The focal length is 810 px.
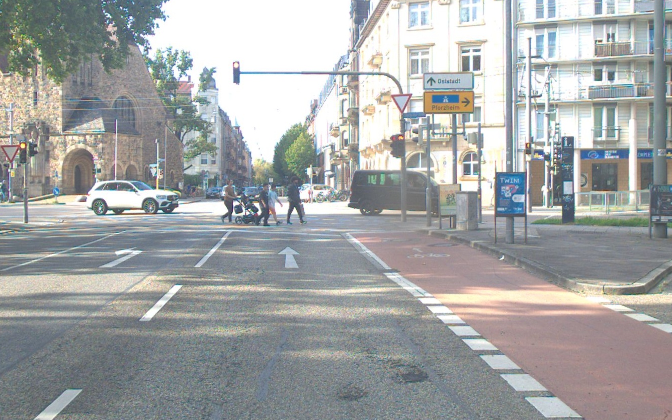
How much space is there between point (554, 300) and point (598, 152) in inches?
1971

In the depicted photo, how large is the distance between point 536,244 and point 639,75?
1751 inches

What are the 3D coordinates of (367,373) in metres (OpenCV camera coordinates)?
(0.25, 1.25, 6.55)

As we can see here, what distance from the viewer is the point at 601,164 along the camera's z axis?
229 feet

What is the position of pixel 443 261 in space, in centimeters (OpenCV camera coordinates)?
(206, 94, 1565)

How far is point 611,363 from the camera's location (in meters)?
6.95

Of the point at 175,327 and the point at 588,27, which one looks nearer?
the point at 175,327

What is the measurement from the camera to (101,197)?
4011cm

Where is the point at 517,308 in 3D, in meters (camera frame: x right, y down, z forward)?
(2.19, 1.13, 9.87)

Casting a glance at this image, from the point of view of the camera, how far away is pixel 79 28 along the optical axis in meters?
33.4

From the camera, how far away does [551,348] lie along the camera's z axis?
7587mm

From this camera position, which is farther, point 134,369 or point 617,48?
point 617,48

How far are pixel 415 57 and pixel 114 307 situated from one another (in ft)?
178

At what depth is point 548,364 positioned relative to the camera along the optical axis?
22.4 ft

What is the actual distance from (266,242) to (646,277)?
1042cm

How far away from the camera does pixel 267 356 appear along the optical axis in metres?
7.20

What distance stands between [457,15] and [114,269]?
165 ft

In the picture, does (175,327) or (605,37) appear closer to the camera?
(175,327)

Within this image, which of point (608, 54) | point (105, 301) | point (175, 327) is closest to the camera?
point (175, 327)

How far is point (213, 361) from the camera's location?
701cm

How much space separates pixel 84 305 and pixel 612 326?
20.1 feet

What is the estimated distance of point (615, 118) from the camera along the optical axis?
2261 inches

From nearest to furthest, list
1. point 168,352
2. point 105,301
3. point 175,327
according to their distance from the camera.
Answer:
point 168,352, point 175,327, point 105,301
